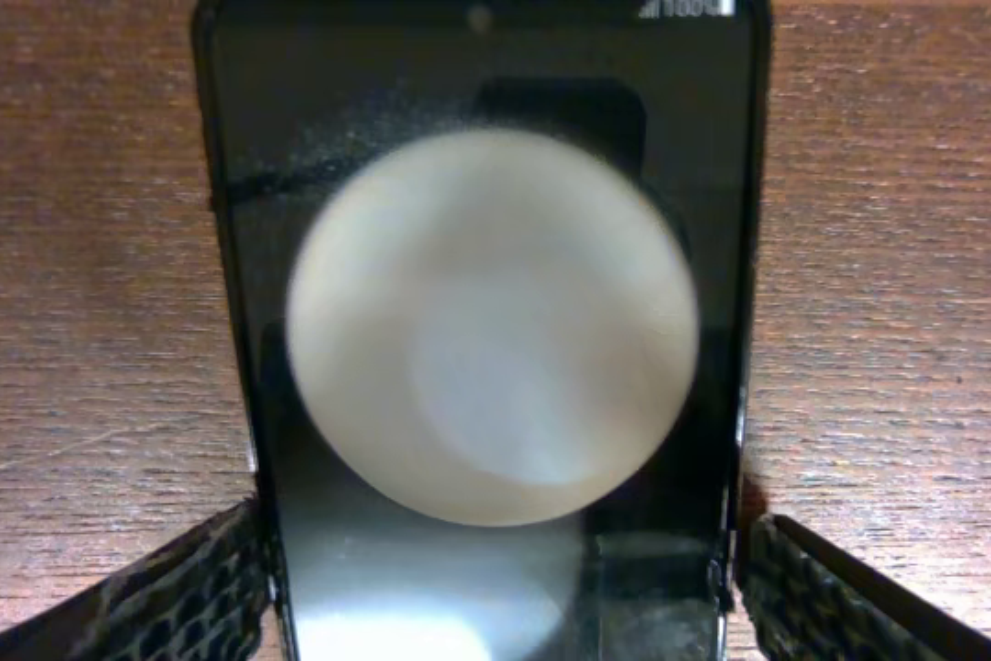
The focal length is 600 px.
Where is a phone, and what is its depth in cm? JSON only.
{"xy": [340, 79], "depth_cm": 8.1}
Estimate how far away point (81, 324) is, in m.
0.09
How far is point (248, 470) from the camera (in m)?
0.10
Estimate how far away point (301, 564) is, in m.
0.10
